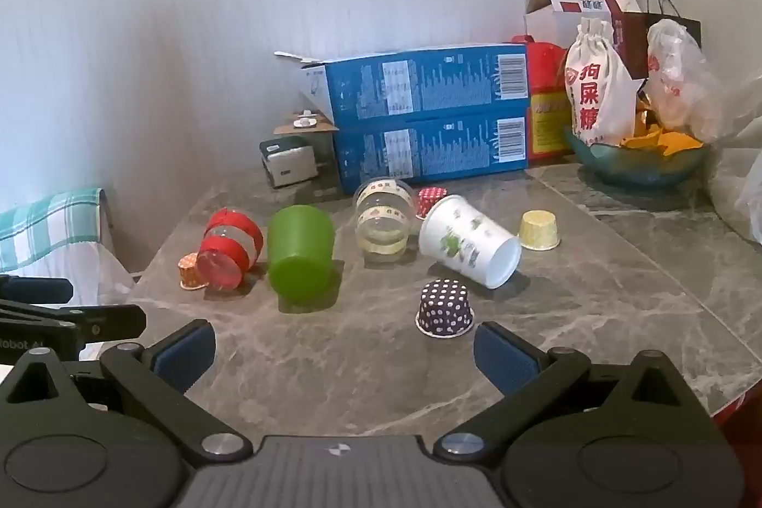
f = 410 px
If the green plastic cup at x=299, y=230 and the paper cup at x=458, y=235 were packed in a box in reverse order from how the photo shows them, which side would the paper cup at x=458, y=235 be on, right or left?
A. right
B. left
B.
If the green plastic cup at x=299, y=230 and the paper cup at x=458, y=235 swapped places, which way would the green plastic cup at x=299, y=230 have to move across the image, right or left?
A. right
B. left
A.
